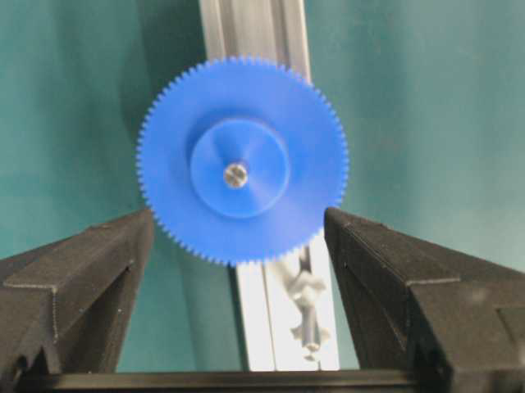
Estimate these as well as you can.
will need to grip the gear located at (244, 160), how wide is it
128 millimetres

Given the gear located at (244, 160) and the bracketed peg located at (308, 314), return the one farther from the camera.
the bracketed peg

Along the viewing direction, how far away is the rail located at (255, 33)?
318 millimetres

